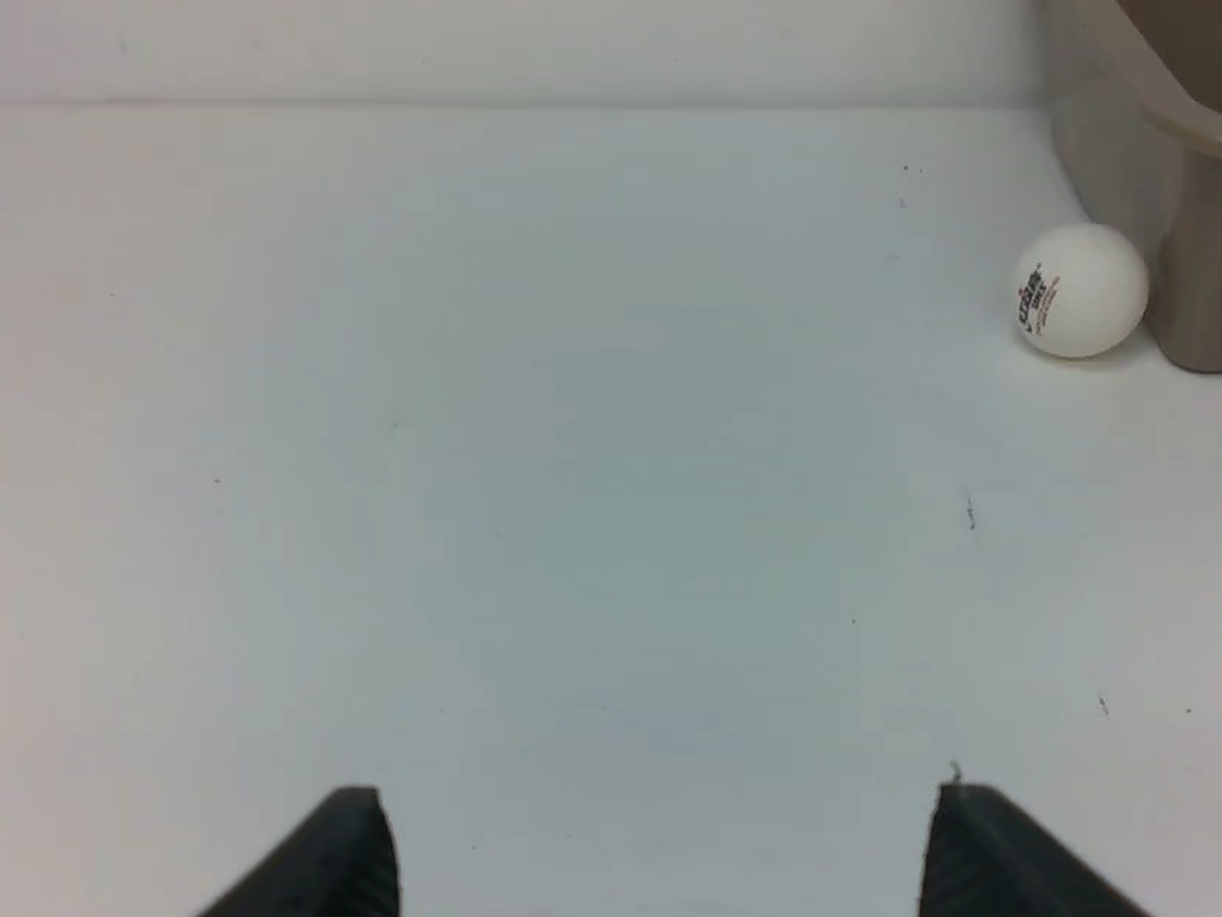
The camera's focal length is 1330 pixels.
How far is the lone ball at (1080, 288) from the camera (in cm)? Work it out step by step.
True size ~ 4.0 cm
Endpoints: (1080, 223), (1080, 358)
Size in the image = 358 - 223 = 135 px
Depth = focal length * true size / size in the image = 1330 * 4.0 / 135 = 39.4 cm
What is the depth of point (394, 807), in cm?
28.4
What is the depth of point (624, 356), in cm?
41.2
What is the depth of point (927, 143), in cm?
52.9
